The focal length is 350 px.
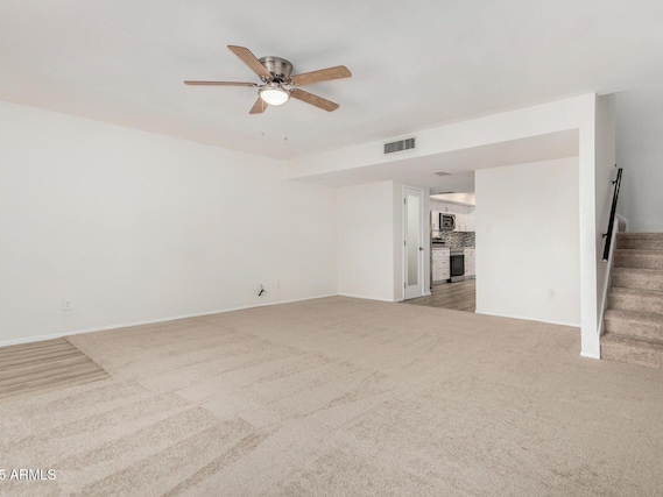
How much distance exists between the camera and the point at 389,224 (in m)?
6.56

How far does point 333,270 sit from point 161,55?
5.14 m

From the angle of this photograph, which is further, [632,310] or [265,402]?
[632,310]

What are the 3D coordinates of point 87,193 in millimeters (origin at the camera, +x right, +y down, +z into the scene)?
(-2945, -664, 4431)

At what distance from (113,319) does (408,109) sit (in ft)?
14.5

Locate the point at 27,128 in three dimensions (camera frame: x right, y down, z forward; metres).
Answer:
(-3.33, -1.32, 4.04)

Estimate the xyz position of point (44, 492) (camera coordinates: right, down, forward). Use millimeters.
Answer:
(-1246, 1068, 1601)

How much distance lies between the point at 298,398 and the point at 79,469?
1.22m

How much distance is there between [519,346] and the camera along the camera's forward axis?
12.0 ft

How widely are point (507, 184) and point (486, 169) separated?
41 cm

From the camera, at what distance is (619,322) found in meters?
3.36

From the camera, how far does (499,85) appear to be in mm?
3212

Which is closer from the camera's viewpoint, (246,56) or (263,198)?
(246,56)

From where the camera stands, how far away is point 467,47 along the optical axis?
8.46ft

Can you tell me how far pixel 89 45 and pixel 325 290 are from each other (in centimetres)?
533

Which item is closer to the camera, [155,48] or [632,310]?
[155,48]

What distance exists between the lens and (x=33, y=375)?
304cm

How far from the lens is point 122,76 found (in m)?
3.19

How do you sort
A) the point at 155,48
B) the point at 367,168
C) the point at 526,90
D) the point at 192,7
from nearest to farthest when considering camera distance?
the point at 192,7 < the point at 155,48 < the point at 526,90 < the point at 367,168

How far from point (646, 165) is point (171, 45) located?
711cm

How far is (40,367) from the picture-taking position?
10.6ft

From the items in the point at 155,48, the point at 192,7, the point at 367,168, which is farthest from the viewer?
the point at 367,168

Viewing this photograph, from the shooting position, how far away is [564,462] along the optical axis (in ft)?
5.59
